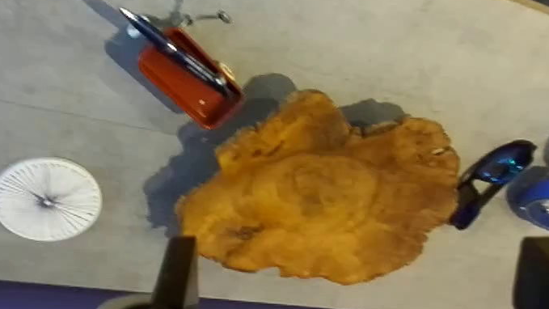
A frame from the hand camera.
Between the spot at (188, 95) and the spot at (322, 8), what's the distance, in centimetres? Return JSON. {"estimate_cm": 14.7}
Between the spot at (392, 138) and the spot at (312, 16), what's the distance, in centimetres? Return JSON. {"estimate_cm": 15.2}
Between the spot at (297, 137) and the spot at (216, 84), what's the distance, in centimetres? Return JSON. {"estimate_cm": 11.5}
which is nearer, the spot at (322, 8) or the spot at (510, 243)
Return JSON. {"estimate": "spot at (322, 8)"}
Give me the depth of the spot at (312, 16). Measure in centimetres. Return JSON. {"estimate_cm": 55.8}
